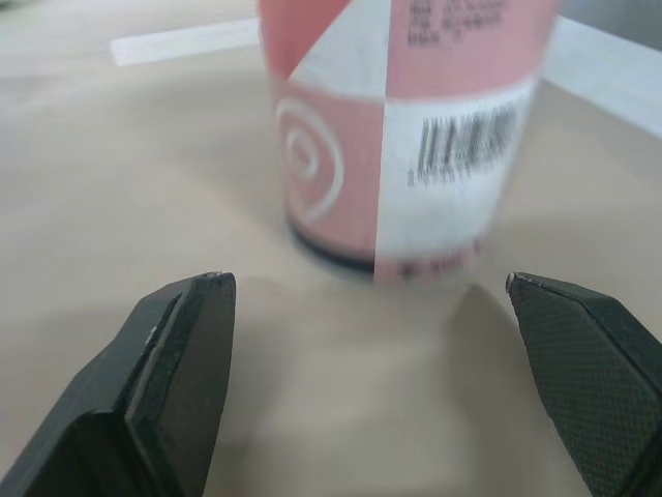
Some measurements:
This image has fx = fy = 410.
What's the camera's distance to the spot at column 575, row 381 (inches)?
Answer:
2.9
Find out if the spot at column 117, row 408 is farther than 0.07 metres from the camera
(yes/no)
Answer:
no
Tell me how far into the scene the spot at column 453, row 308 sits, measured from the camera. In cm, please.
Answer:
10.5
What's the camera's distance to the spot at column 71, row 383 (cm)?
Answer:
5.9
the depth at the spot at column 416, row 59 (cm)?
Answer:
7.2
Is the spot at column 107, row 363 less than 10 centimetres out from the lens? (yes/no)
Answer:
yes
